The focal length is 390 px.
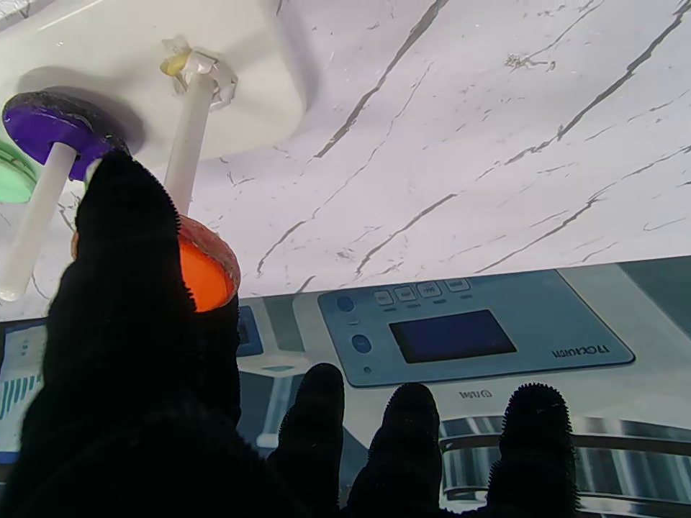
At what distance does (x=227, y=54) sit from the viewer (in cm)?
14.5

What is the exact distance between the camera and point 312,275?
34.5cm

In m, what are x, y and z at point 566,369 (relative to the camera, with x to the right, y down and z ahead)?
(0.243, 0.123, 0.464)

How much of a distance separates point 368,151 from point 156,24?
0.11 metres

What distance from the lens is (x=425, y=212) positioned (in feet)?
0.84

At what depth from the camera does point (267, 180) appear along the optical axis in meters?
0.23

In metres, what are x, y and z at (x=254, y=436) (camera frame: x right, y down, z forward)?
(-0.123, 0.238, 0.509)

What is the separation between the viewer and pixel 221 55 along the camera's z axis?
145mm

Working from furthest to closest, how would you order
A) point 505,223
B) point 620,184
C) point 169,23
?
1. point 505,223
2. point 620,184
3. point 169,23

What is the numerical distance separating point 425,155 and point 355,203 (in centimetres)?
5.5

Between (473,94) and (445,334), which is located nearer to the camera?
(473,94)

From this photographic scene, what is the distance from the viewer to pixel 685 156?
0.21 m

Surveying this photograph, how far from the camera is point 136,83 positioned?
0.15m

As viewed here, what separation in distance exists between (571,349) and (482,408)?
12.0cm

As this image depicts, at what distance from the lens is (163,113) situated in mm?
171

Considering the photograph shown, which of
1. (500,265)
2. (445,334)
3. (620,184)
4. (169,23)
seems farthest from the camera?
(445,334)

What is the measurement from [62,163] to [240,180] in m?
0.09

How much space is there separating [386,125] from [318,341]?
418 millimetres

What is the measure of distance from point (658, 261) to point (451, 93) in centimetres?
45.0

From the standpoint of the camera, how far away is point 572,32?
0.15 metres

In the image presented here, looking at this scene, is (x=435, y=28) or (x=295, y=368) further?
(x=295, y=368)

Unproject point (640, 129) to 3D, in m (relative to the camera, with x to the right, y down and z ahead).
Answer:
(0.131, -0.058, 0.193)

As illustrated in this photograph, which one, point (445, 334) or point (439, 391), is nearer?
point (439, 391)
